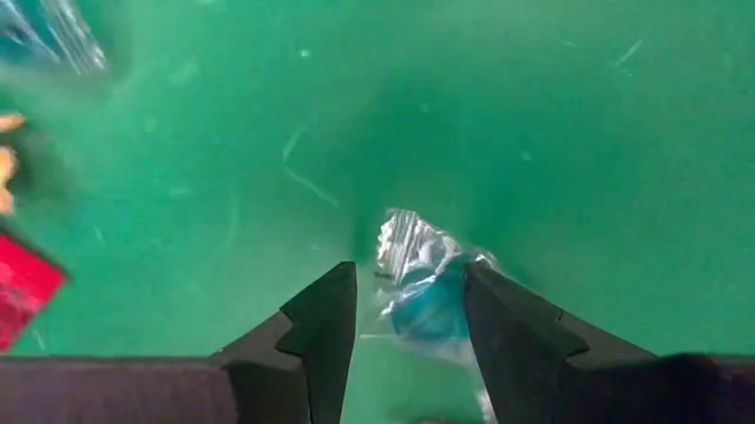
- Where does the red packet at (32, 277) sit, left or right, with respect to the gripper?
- From what I can see, left.
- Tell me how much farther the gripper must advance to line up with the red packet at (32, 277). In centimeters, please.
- The red packet at (32, 277) is 1.8 centimeters ahead.
